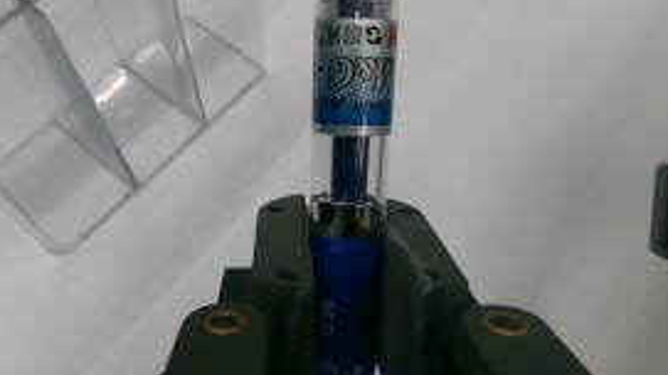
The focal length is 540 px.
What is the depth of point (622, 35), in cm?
26.5
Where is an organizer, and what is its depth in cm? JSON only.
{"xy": [60, 55], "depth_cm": 15.3}
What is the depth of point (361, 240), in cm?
9.5
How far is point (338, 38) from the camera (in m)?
0.09
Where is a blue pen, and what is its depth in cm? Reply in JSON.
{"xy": [353, 6], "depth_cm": 8.6}
